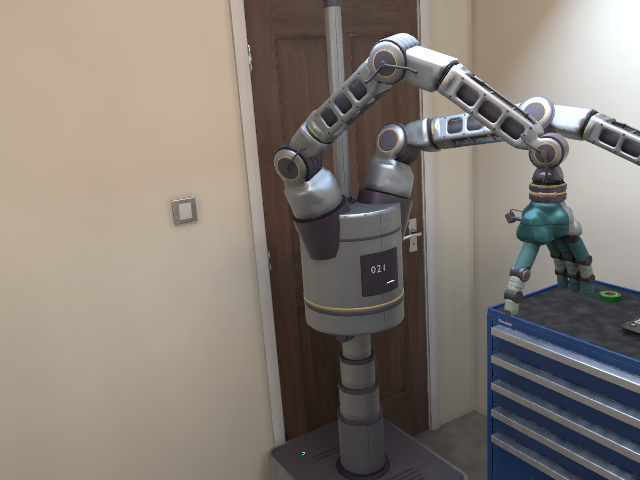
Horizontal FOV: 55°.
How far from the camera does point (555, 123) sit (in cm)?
174.1

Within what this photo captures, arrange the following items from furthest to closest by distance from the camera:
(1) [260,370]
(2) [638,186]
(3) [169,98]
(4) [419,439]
1. (4) [419,439]
2. (1) [260,370]
3. (2) [638,186]
4. (3) [169,98]

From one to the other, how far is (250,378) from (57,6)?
1.461m

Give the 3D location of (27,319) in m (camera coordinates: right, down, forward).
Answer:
(-0.921, 0.250, 1.931)

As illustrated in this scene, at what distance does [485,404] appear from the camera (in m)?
3.089

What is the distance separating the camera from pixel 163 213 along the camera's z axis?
2105 mm

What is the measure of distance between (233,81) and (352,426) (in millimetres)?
1298

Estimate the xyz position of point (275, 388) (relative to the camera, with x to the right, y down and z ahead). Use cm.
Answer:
(-17.9, 59.7, 246.4)

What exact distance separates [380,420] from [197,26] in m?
1.520

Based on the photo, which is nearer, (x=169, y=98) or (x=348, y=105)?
(x=348, y=105)

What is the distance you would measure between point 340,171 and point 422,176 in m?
0.758

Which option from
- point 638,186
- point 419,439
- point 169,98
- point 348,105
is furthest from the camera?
point 419,439

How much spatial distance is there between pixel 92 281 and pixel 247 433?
89.4cm

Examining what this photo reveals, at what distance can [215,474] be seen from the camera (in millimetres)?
2402

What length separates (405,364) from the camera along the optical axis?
286.6 cm

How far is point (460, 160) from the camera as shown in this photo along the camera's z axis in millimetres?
2803

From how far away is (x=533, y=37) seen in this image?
243.8 cm

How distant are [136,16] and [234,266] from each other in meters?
0.915

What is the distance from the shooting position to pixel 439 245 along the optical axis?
2.827 meters

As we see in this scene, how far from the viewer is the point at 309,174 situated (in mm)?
1854

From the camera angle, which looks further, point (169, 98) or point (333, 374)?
point (333, 374)

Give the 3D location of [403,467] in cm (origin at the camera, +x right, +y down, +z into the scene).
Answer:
(31.3, 85.1, 229.6)

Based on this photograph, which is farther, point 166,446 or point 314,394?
point 314,394
